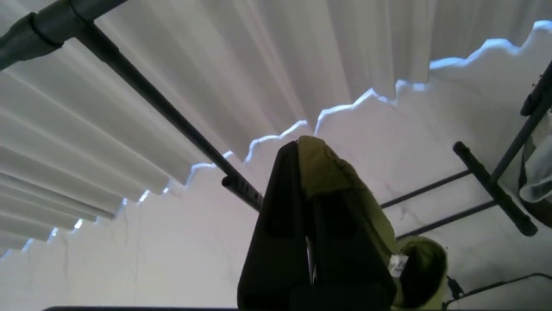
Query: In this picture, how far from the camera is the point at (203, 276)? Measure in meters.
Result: Approx. 1.303 m
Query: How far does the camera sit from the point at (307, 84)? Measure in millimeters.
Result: Approx. 1287 mm
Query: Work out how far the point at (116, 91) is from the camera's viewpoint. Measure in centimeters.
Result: Approx. 110.2 cm
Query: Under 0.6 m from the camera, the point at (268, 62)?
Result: No
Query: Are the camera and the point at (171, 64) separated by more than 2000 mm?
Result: No
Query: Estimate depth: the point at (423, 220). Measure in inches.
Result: Approx. 42.8 in
